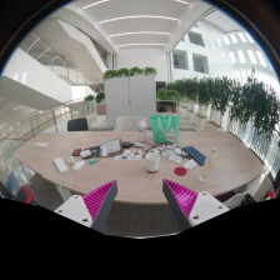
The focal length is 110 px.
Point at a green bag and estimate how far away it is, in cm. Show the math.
Pixel: (164, 126)
Opposite edges: (151, 129), (178, 129)
Size in the image = 178 - 151 = 27 px
Actual size ≈ 24.8 cm
Depth = focal length × actual size / size in the image = 110 × 24.8 / 27 = 101.0 cm
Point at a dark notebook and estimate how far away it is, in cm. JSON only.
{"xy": [195, 155], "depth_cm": 80.3}
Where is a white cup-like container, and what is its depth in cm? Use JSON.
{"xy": [153, 160], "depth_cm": 63.4}
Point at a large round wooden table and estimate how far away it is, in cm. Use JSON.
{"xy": [125, 181], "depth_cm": 60.9}
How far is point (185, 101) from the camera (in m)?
4.849
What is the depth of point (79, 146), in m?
1.032
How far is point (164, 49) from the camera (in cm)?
561.8
